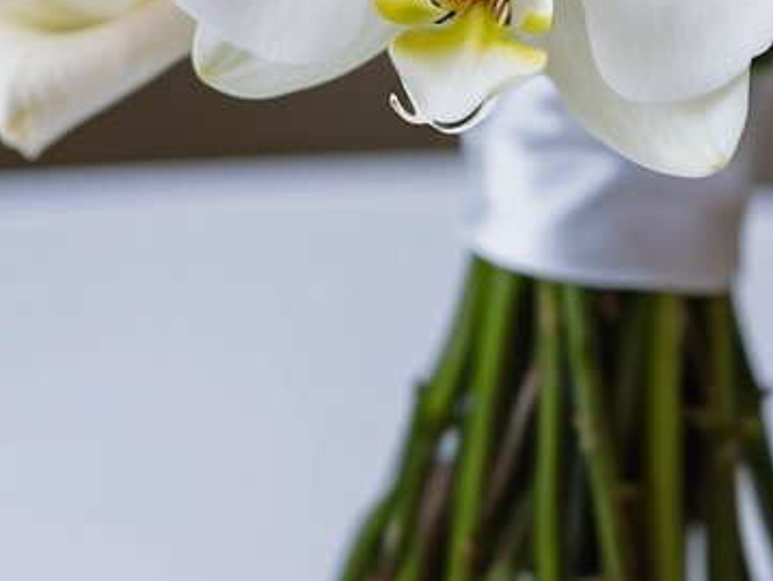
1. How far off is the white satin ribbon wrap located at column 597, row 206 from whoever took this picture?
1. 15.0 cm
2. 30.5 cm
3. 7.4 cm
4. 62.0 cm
4
